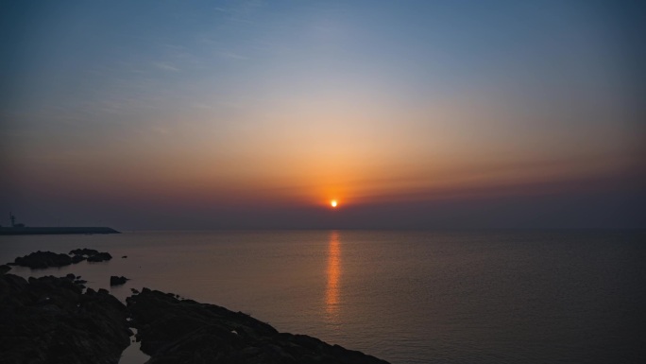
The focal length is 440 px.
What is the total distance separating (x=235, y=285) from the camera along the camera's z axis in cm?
6800

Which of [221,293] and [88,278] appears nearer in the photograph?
[221,293]

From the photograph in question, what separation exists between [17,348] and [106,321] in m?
10.4

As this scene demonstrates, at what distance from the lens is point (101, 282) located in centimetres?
7200

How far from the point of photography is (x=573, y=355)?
102ft

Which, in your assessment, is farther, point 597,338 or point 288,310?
point 288,310

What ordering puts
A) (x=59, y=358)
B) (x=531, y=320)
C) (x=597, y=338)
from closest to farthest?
(x=59, y=358) < (x=597, y=338) < (x=531, y=320)

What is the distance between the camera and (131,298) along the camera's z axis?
5075 centimetres

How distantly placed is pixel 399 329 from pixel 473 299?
19.9m

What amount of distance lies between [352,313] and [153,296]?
20554 mm

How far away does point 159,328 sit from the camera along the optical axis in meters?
32.7

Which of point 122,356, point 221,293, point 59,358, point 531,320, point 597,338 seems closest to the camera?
point 59,358

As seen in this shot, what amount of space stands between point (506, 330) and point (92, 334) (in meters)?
33.0

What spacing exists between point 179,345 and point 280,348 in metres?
5.52

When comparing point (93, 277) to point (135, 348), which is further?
point (93, 277)

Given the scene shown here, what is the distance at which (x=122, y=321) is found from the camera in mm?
36625

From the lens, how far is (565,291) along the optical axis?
60.4 m

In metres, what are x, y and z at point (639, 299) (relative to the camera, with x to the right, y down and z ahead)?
(39.52, 14.61, 54.31)

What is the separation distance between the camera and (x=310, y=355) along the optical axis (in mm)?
24062

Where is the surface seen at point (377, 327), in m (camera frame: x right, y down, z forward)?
(4.95, 13.25, 39.66)

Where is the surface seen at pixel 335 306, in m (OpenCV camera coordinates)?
(1.48, 14.44, 50.44)

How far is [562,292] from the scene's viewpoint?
196 ft

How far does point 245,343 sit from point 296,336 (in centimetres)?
562
